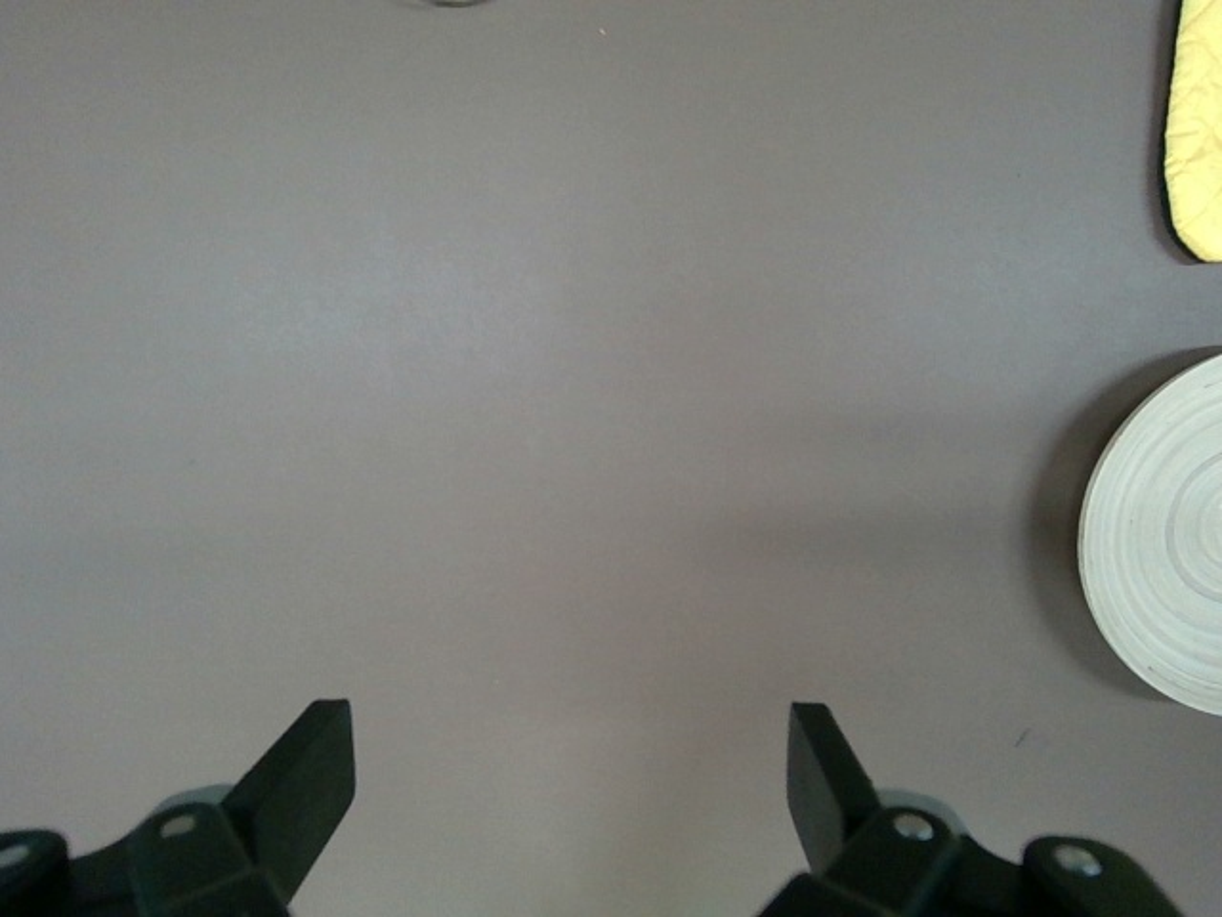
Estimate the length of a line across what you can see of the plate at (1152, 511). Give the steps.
Real span: about 22.9 cm
Edge pixels: (1150, 396), (1150, 682)
Span in pixels = 682 - 396 = 286 px
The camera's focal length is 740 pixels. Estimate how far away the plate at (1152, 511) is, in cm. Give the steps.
Distance from the camera = focal length * real span / span in pixels = 740 * 22.9 / 286 = 59.3 cm
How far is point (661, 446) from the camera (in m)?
0.609
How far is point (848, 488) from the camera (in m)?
0.611
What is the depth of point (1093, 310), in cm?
58.6
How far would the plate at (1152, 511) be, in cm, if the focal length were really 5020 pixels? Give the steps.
Distance from the camera = focal length * real span / span in pixels = 5020 * 22.9 / 286 = 402.0 cm
